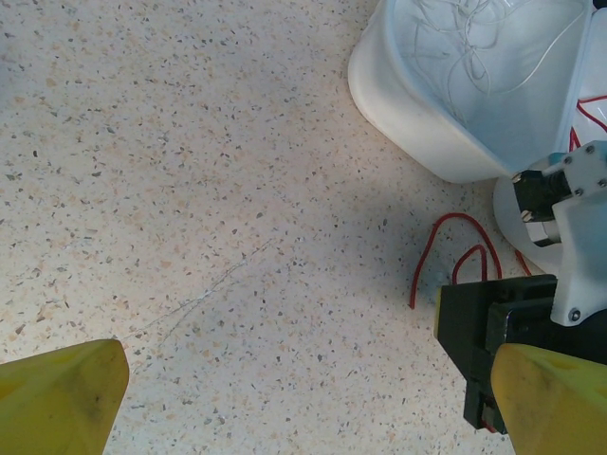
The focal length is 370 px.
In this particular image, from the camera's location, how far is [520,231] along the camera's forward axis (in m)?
0.295

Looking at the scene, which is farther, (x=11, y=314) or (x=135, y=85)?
(x=135, y=85)

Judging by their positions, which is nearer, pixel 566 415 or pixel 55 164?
pixel 566 415

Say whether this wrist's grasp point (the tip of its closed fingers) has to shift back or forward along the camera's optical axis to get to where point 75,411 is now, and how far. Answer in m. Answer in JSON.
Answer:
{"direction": "back", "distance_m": 0.018}

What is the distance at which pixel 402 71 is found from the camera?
208 millimetres

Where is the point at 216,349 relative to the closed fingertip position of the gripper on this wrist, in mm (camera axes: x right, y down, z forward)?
(-50, 34, 113)

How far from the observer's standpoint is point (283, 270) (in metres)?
0.230

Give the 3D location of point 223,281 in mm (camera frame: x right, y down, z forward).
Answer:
(-46, 31, 213)

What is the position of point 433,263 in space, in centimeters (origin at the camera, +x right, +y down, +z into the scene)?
(10.0, 2.8, 28.2)

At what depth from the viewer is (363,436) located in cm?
23.7

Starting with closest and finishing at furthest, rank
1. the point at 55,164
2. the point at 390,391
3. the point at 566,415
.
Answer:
the point at 566,415
the point at 55,164
the point at 390,391

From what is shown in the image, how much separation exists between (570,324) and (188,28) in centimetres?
25.7

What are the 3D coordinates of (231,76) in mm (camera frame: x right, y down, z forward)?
(-46, -96, 234)

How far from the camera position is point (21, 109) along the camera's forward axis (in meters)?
0.183

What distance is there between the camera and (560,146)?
10.28 inches

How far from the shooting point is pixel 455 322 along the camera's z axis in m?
0.212

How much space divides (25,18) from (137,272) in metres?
0.144

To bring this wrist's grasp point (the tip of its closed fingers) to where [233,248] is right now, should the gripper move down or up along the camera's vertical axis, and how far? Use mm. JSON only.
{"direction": "up", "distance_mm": 21}

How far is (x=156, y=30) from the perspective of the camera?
21.8cm

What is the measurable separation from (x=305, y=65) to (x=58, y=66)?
0.150 meters

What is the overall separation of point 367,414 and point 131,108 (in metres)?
0.237

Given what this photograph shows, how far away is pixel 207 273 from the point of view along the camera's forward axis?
8.28 inches

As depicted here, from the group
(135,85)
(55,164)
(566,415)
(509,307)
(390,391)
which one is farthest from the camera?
(390,391)

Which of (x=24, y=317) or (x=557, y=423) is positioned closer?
(x=557, y=423)

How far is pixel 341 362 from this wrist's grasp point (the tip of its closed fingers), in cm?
15.6

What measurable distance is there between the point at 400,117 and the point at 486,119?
132 millimetres

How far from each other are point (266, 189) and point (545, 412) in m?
0.185
